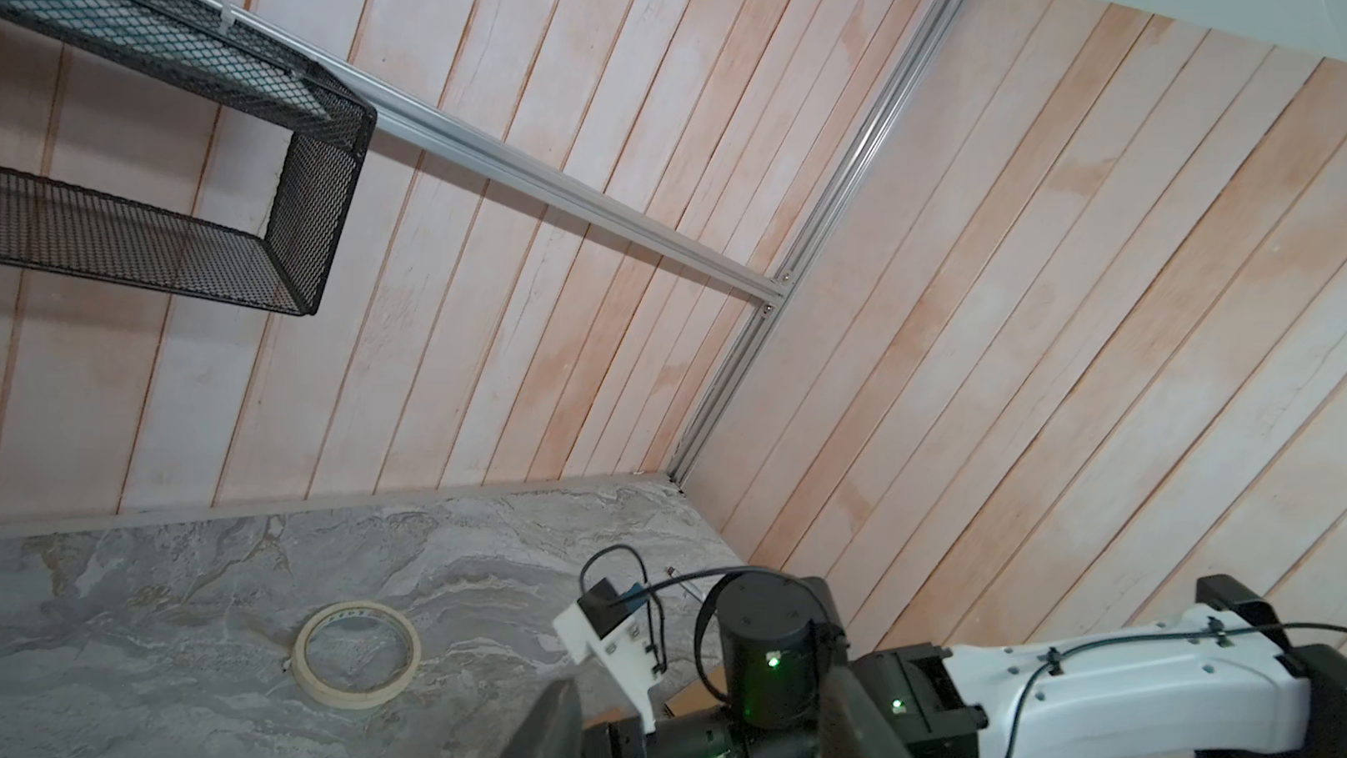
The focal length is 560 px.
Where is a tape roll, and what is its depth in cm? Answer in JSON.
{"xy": [355, 701], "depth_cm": 42.3}
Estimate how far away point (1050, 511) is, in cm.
76.5
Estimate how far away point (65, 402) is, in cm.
40.6
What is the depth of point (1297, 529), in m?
0.633
